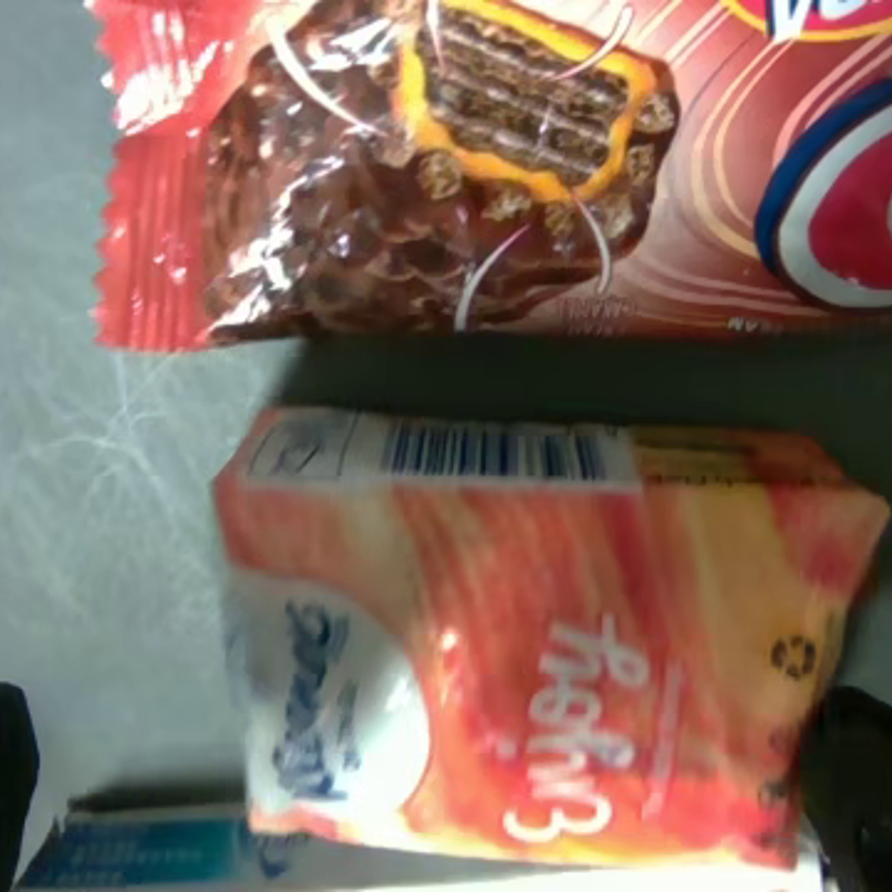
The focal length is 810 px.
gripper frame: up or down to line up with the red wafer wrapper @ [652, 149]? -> Up.
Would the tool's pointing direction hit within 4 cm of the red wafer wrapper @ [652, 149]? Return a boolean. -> False
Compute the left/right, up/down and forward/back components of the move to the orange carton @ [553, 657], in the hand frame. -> Right 1.7 cm / up 1.2 cm / back 0.1 cm.
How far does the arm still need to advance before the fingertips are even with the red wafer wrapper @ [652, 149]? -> 1.8 cm.
